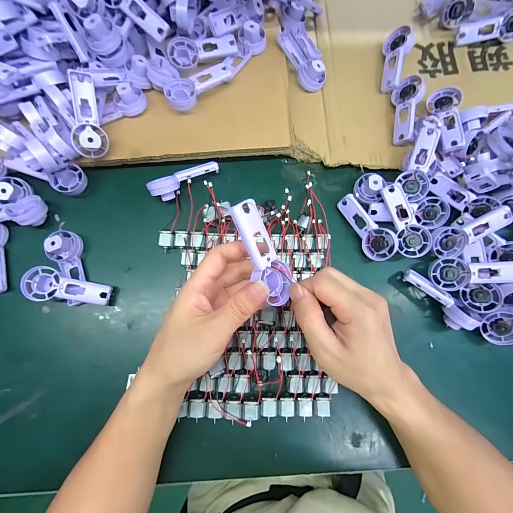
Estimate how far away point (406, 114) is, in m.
0.35
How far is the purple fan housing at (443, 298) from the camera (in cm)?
32.3
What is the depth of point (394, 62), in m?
0.37
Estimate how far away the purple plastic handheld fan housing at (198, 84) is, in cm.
35.4
